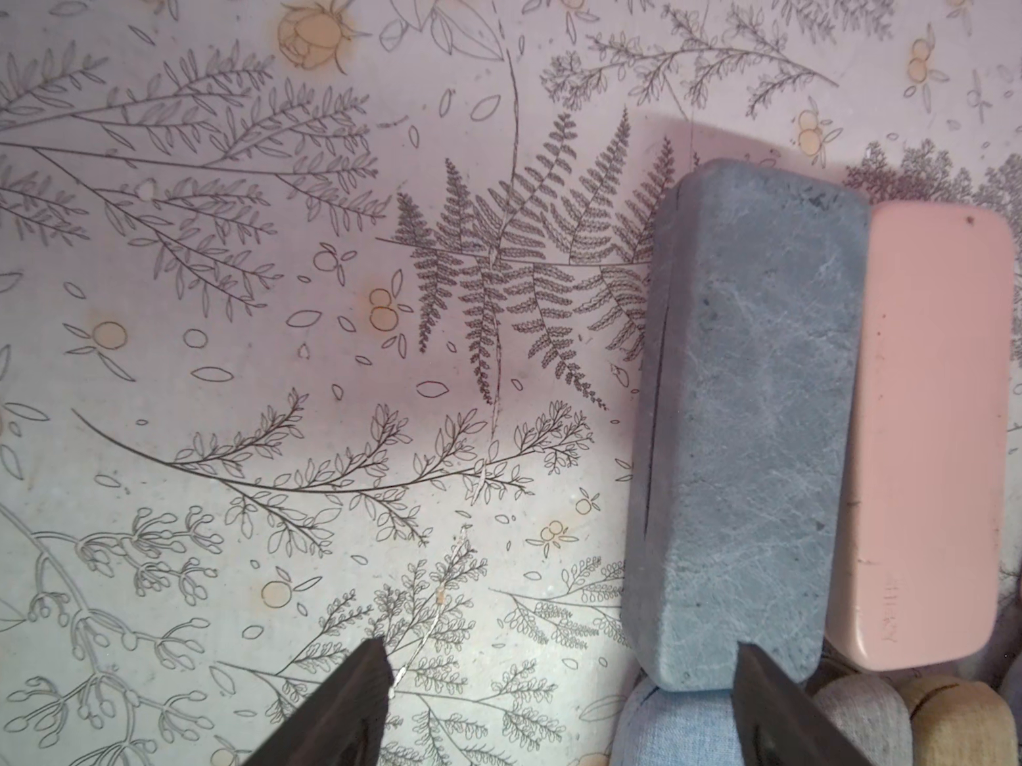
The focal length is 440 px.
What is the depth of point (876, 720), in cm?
16.4
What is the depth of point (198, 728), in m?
0.146
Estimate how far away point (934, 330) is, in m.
0.159
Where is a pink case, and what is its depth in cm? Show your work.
Location: (910, 614)
Edge pixels: (905, 667), (957, 205)
Span in the image = sqrt((957 - 905)**2 + (667 - 205)**2) = 465 px
Physical span ~ 16.1 cm
Distance from the camera = focal length * physical span / span in the image = 440 * 16.1 / 465 = 15.2 cm
